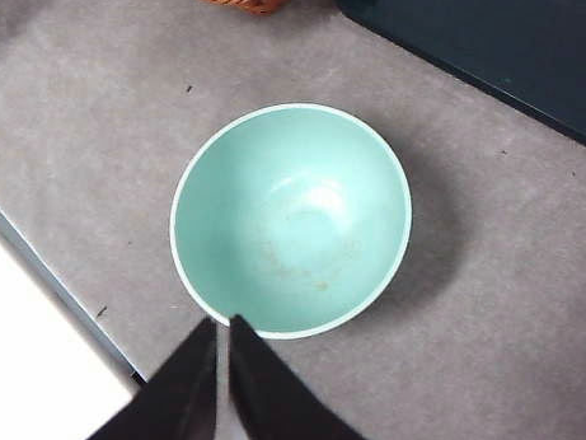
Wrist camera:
Question: What's the minimum gripper opening that fits around the bowl at 293,220?
a) 5.7cm
b) 11.8cm
c) 2.7cm
d) 1.3cm
Answer: b)

